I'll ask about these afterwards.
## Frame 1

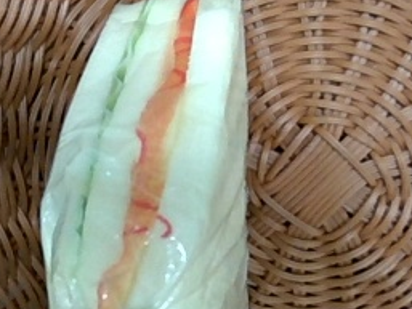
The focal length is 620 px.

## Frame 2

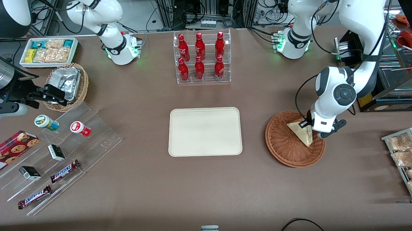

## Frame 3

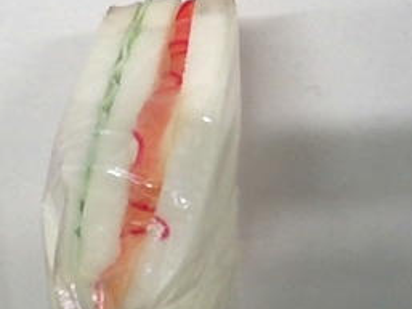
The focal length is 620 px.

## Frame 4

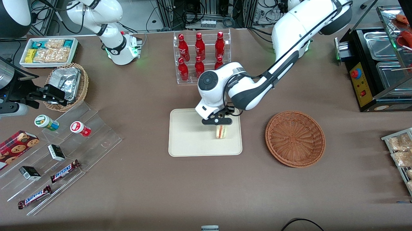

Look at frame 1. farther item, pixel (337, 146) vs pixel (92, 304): Pixel (337, 146).
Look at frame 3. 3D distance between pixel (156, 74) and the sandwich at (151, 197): 1.7 inches.
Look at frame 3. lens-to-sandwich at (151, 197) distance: 6.4 inches.
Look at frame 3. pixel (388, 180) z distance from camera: 10.3 inches.
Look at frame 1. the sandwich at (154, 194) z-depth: 6.2 inches.
